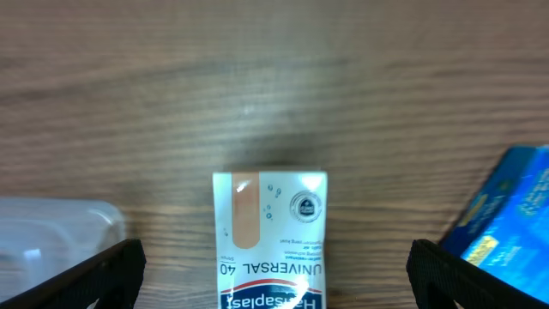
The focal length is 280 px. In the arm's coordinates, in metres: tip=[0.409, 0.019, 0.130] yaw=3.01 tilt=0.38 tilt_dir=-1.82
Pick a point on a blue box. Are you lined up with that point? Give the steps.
Blue box: at (498, 237)
Spot straight below the gripper: (265, 196)
Gap right in the picture: about 0.170 m
Gap up in the picture: about -0.031 m
Picture right, in the arm's axes = (cos(yaw), sin(yaw)) = (cos(3.01), sin(3.01)) = (-0.991, 0.131)
Picture up, in the arm's axes = (-sin(yaw), cos(yaw)) = (-0.131, -0.991)
Move = gap right * picture right + gap up * picture up = 0.170 * (-0.991, 0.131) + (-0.031) * (-0.131, -0.991) = (-0.164, 0.053) m
Target = tip + move = (0.409, 0.019) + (-0.164, 0.053) = (0.245, 0.072) m
Distance to move = sqrt((-0.164)^2 + 0.053^2) = 0.172 m
Lined up (within 0.02 m)? 0.172 >= 0.02, so no
